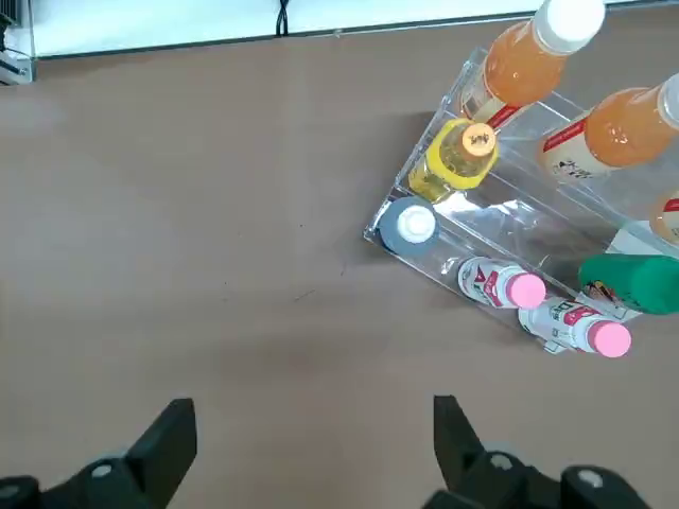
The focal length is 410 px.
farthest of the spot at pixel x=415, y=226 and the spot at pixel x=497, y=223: spot at pixel x=497, y=223
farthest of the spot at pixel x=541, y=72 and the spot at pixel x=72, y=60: spot at pixel x=72, y=60
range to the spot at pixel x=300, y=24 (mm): 651
